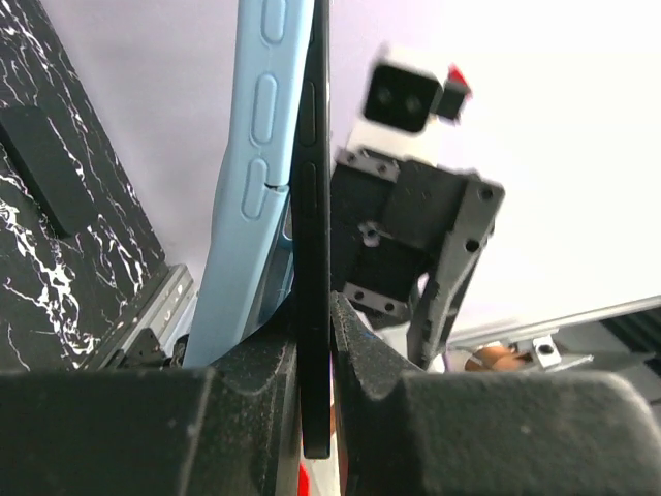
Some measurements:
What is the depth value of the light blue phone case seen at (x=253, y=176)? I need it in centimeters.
Its depth is about 8.3cm.
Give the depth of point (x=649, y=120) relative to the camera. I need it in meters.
Point (x=649, y=120) sits about 0.637m away.
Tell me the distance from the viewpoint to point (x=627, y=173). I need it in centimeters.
67.8cm.
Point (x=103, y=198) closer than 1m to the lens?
yep
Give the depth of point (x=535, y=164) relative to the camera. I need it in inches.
Roughly 26.4in.
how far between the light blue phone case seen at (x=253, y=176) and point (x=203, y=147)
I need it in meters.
Approximately 0.629m.
